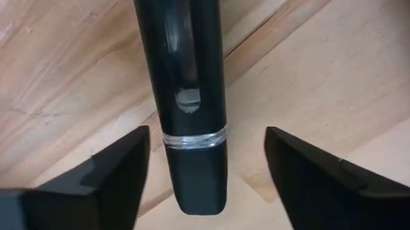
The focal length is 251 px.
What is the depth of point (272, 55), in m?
0.112
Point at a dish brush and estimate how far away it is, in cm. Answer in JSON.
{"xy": [180, 71], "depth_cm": 8.2}
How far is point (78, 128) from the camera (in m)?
0.123
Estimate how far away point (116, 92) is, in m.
0.117
